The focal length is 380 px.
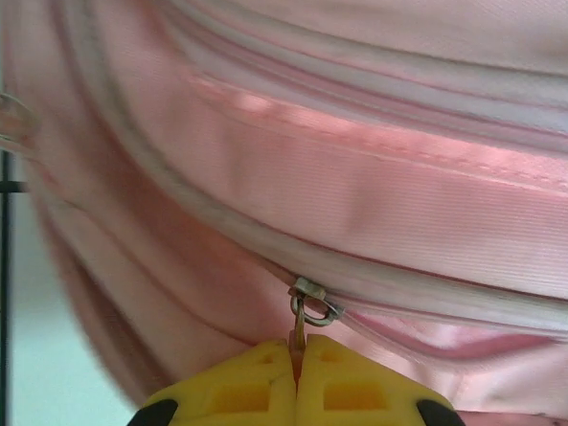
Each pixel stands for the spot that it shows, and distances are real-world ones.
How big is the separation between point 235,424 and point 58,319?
10.1cm

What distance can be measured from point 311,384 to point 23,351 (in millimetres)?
111

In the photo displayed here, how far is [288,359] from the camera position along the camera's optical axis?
0.078 metres

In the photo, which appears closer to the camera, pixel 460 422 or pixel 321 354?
pixel 460 422

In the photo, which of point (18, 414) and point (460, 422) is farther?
point (18, 414)

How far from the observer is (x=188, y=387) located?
0.068m

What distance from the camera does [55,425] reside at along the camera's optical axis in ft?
0.416

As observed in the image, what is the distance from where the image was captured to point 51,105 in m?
0.111

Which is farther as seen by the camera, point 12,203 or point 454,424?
point 12,203

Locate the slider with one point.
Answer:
[313, 302]

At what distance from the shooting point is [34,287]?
12.9 cm

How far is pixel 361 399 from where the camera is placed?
71 millimetres

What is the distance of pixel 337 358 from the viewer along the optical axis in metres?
0.079

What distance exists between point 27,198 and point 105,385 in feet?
0.233

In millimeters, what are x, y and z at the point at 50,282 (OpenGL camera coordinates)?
(-81, -24, -130)

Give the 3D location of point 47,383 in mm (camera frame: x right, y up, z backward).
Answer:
(-81, -58, -127)

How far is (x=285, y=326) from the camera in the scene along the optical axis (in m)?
0.100

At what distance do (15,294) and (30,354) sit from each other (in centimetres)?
2.1
